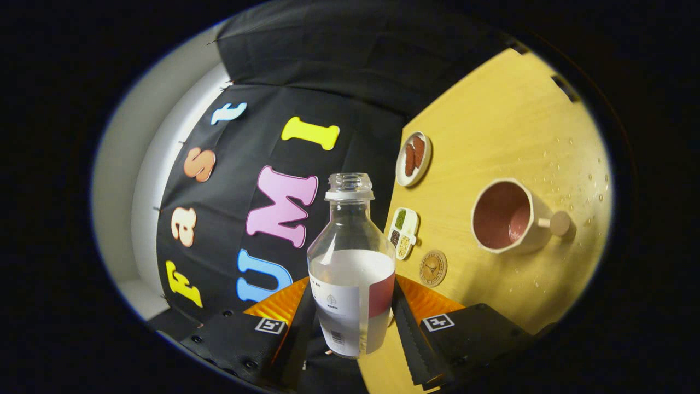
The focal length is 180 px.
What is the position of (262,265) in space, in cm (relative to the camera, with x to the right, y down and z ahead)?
(-40.8, 30.6, 66.9)

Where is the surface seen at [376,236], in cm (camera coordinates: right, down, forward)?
(1.3, 2.3, 11.1)

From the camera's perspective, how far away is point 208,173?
69.6 cm

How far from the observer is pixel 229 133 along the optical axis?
0.746m

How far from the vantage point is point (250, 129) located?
30.07 inches

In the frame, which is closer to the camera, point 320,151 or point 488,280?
point 488,280

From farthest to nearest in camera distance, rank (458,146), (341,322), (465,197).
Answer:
(458,146) > (465,197) > (341,322)

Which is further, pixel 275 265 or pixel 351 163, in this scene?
pixel 351 163

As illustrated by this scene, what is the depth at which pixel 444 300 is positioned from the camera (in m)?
0.091

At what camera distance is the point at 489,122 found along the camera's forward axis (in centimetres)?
25.3

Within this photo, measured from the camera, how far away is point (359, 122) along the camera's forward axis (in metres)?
0.847

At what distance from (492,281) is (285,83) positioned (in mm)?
1329

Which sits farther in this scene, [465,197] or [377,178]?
[377,178]

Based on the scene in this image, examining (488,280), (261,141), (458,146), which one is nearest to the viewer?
(488,280)

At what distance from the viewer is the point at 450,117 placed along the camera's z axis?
16.04 inches

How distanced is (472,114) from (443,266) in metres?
0.398

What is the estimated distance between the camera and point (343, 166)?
79.1 centimetres

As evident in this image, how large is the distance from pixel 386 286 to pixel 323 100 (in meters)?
1.063

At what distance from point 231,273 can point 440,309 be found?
899 millimetres

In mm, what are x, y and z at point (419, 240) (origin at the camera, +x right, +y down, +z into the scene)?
(158, 103, 417)

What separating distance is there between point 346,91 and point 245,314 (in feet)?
3.654

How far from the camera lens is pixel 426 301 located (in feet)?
0.306

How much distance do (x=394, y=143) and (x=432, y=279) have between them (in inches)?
29.91
